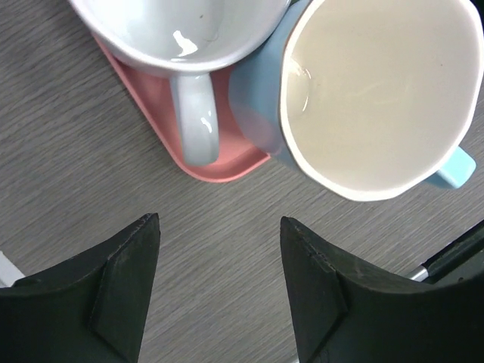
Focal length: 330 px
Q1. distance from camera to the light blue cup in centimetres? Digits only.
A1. 13.6

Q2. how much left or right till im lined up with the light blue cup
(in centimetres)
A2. right: 7.8

